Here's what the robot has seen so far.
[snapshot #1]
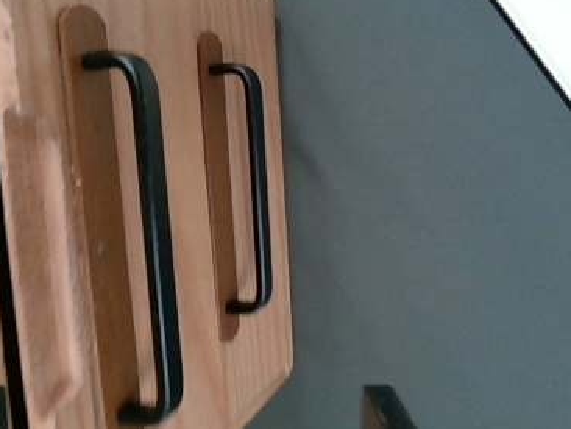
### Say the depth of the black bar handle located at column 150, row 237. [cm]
25.8 centimeters

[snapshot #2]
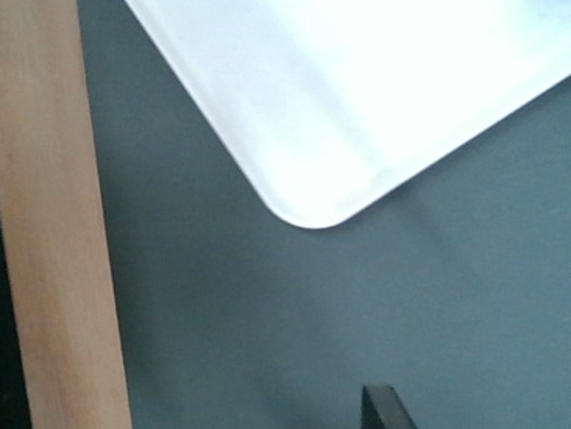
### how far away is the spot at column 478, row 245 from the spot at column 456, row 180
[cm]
3.9 centimeters

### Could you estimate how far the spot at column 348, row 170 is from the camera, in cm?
36.0 centimeters

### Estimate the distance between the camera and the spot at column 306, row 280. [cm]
38.2 centimeters

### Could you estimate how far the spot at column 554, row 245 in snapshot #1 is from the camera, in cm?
45.9 centimeters

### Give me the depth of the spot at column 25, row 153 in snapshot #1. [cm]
22.8 centimeters

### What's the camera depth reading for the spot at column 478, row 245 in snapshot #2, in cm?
35.2 centimeters

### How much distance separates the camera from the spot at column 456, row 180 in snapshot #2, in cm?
34.8 centimeters

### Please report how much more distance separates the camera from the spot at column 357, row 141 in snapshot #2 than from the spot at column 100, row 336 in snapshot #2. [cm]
14.1 centimeters

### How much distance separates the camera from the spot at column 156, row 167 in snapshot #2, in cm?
39.2 centimeters

